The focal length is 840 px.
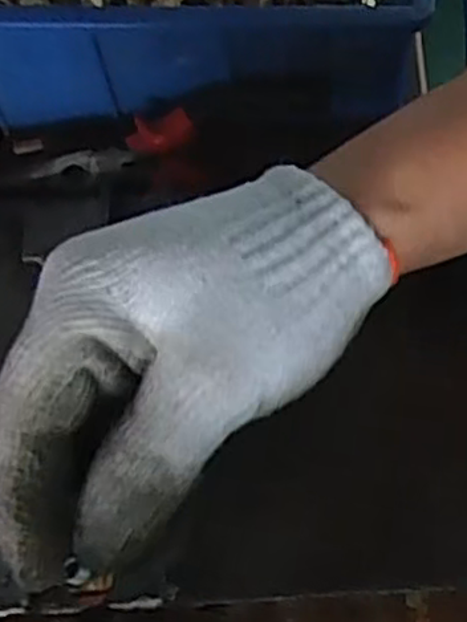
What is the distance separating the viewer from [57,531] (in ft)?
0.825

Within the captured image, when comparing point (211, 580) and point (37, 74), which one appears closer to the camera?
point (211, 580)

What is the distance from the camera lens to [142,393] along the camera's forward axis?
251 millimetres

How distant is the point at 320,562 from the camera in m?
0.306

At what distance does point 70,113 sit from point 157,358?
7.80 inches

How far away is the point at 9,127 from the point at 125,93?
6.3cm

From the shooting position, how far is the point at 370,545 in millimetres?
308

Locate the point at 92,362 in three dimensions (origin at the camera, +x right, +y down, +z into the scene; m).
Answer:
(-0.039, 0.014, 0.247)

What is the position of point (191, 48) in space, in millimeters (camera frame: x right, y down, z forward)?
(-17, -110, 355)

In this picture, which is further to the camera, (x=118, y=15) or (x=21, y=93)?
(x=21, y=93)

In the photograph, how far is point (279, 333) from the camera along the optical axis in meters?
0.244

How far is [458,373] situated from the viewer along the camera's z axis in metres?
0.335

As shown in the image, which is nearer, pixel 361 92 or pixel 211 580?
pixel 211 580

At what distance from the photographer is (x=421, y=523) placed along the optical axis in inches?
12.22

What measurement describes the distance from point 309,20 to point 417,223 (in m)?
0.120

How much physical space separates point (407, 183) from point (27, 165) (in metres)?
0.208

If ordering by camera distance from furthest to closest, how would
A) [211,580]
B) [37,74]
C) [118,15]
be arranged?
[37,74], [118,15], [211,580]

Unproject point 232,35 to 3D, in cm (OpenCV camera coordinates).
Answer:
(0.0, -11.4, 34.9)

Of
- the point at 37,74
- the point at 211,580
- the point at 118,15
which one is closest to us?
the point at 211,580

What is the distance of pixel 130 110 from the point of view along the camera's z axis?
0.400 metres

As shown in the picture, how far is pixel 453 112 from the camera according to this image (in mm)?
278

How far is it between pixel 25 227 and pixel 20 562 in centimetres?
17.6
